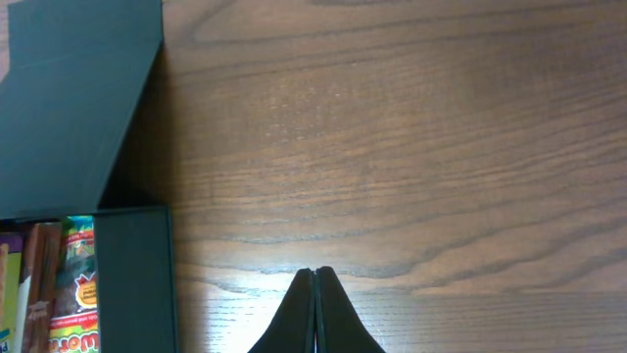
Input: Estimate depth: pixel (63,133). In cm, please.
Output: The distance from the camera to pixel (63,133) is 27.5 centimeters.
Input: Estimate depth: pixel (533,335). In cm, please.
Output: The distance from the camera to pixel (533,335) is 22.7 centimeters.
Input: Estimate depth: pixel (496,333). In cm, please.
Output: The distance from the camera to pixel (496,333) is 23.3 centimeters.
